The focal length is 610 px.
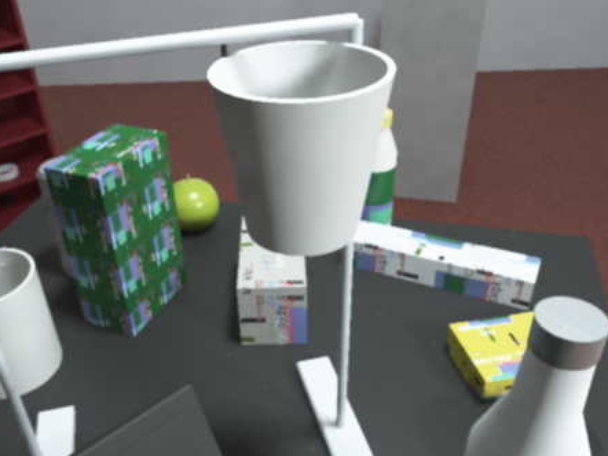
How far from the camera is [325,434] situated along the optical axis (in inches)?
19.26

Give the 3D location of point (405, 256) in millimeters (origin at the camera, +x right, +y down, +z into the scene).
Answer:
(107, 31, 664)

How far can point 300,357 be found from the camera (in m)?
0.578

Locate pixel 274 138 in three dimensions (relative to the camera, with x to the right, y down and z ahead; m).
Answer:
(-0.013, -0.040, 0.273)

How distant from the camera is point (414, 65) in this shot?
7.232 ft

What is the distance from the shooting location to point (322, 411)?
0.508m

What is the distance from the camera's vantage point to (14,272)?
56.1 cm

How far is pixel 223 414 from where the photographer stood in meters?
0.519

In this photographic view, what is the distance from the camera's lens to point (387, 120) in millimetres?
681

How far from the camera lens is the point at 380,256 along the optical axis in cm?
67.7
